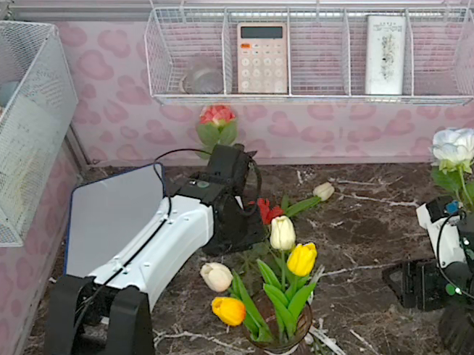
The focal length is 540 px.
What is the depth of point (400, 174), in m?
1.206
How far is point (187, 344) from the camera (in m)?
0.954
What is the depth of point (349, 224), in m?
1.125
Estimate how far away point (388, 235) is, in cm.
110.5
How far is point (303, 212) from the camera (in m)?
1.139
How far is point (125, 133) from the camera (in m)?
1.218
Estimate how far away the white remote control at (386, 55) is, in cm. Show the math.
Endpoints: (386, 15), (386, 95)
True size ≈ 13.5 cm
Size in pixels = 95 − 15 = 80 px
Depth = focal length × true size ÷ size in pixels = 540 × 13.5 ÷ 80 = 91.1 cm
